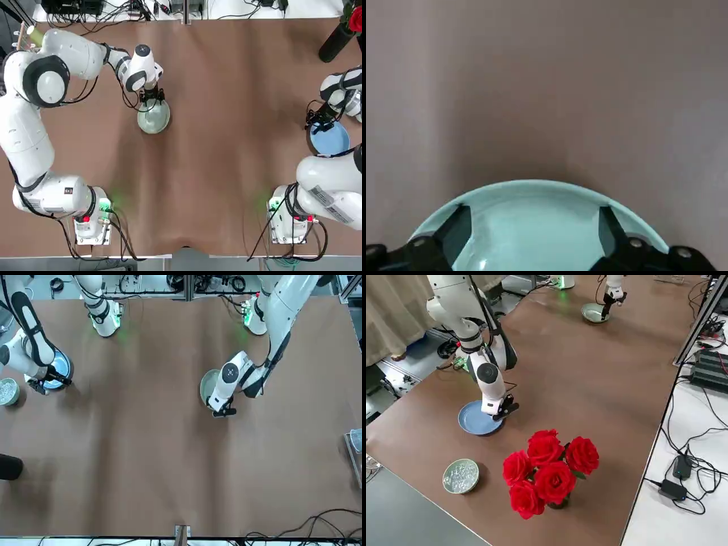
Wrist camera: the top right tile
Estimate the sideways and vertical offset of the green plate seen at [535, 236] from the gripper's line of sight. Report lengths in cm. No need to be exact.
left: 0 / down: 2
